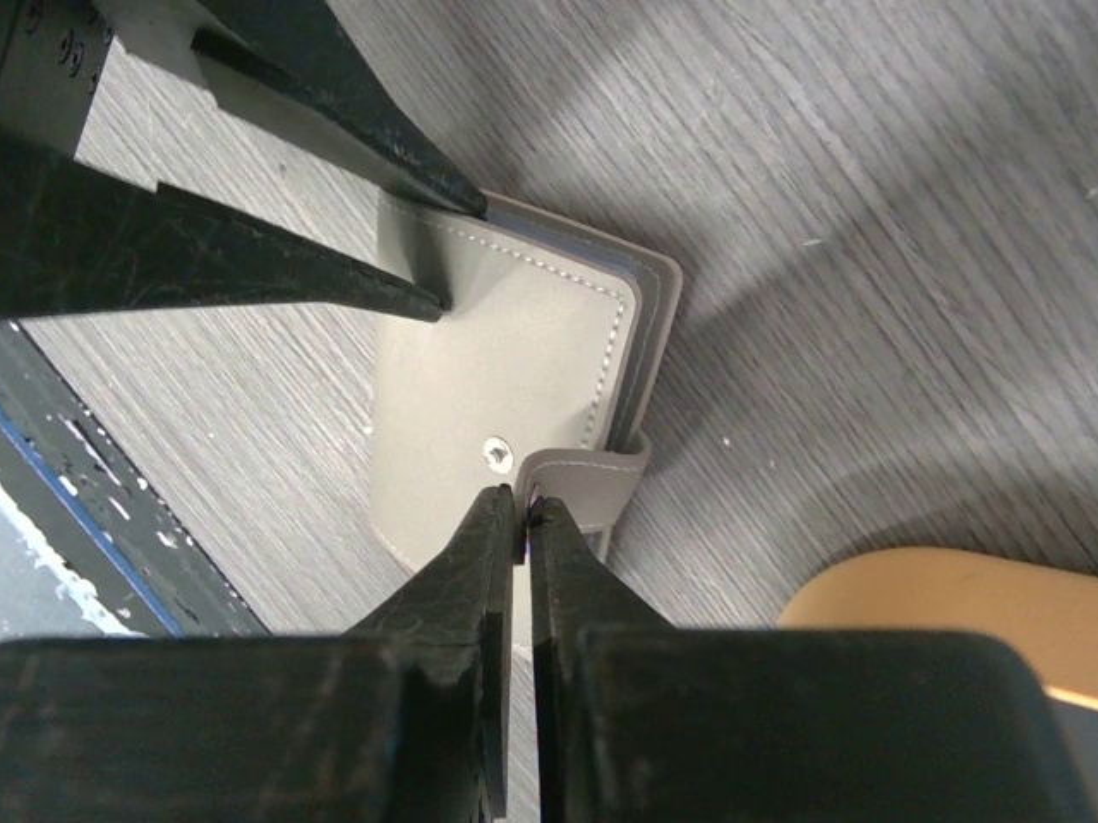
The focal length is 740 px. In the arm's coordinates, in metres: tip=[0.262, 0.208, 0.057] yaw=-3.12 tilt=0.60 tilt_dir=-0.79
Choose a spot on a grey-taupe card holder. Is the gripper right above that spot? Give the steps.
Grey-taupe card holder: pixel (513, 384)
Spot straight below the gripper: (574, 454)
Gap right in the picture ≈ -0.018 m
Gap up in the picture ≈ 0.012 m
Picture right, in the arm's axes = (cos(yaw), sin(yaw)) = (cos(-3.12), sin(-3.12)) = (-1.000, -0.022)
Picture up, in the arm's axes = (-sin(yaw), cos(yaw)) = (0.022, -1.000)
Move = gap right × picture right + gap up × picture up = -0.018 × (-1.000, -0.022) + 0.012 × (0.022, -1.000) = (0.018, -0.012) m
New position = tip + move = (0.262, 0.208) + (0.018, -0.012) = (0.280, 0.196) m
Length of the move = √(0.018² + (-0.012)²) = 0.022 m
Lined up (within 0.02 m)? 0.022 ≥ 0.02, so no
